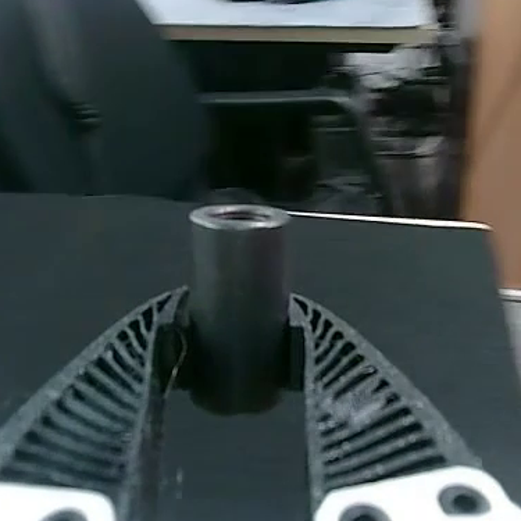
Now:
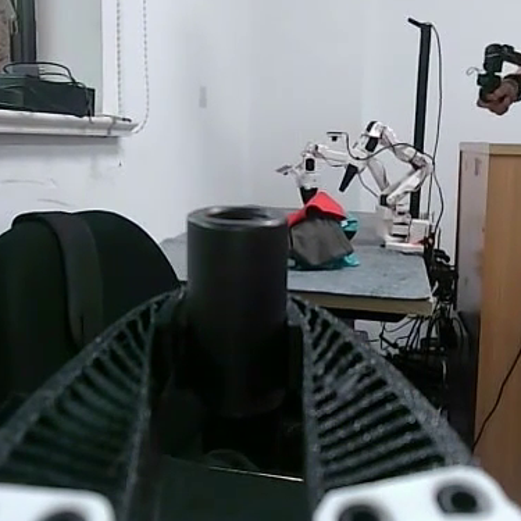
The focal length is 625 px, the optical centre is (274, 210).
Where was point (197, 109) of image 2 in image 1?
out of view
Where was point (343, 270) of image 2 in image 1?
[333, 0]
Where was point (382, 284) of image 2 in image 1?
[378, 16]
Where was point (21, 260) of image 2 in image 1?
out of view
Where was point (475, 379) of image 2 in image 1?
[473, 107]
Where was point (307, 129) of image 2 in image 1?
out of view
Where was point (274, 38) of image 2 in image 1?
out of view
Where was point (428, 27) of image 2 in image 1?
out of view
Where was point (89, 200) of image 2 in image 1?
out of view
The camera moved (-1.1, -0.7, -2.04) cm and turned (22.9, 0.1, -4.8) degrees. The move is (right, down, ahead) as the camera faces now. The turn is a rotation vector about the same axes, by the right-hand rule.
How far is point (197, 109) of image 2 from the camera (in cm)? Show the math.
In image 1: out of view, so can't triangulate
Estimated depth ≈ 158.0 cm
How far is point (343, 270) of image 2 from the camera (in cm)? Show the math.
In image 1: (333, 0)
Lens distortion: small
Corrected for the turn = (333, 0) rotated by (-22.9, -0.1, 4.8) degrees = (335, 262)
Shift in x = 335 − 343 = -8 px, too small to triangulate
Estimated depth ≈ 115.2 cm
